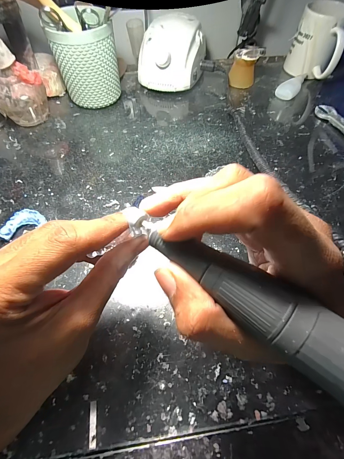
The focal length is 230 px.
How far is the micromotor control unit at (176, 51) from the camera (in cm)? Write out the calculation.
Endpoints: (171, 12), (171, 92)
Real size ~ 14.4 cm
Apparent size = 92 - 12 = 80 px
Depth = focal length * real size / apparent size = 230 * 14.4 / 80 = 41.4 cm
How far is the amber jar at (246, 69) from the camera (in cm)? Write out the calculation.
Endpoints: (253, 46), (236, 88)
Real size ~ 8.4 cm
Apparent size = sqrt((253 - 236)**2 + (88 - 46)**2) = 45 px
Depth = focal length * real size / apparent size = 230 * 8.4 / 45 = 42.9 cm
